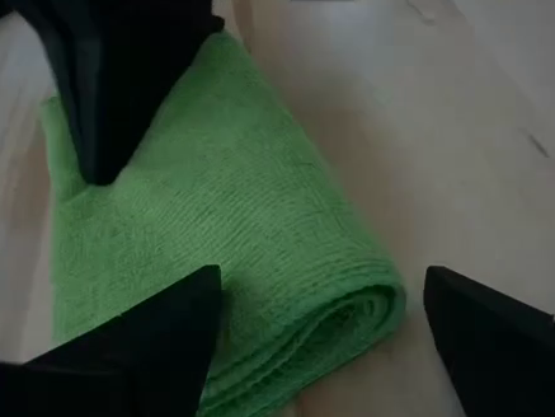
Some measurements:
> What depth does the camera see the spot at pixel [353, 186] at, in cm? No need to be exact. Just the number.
14
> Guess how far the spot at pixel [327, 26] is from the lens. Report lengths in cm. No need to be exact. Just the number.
19
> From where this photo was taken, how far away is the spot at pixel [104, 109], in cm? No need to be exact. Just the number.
16
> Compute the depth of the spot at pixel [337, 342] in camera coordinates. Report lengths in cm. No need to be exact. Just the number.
10
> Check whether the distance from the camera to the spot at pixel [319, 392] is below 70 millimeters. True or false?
False.
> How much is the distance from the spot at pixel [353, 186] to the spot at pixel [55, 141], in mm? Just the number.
126
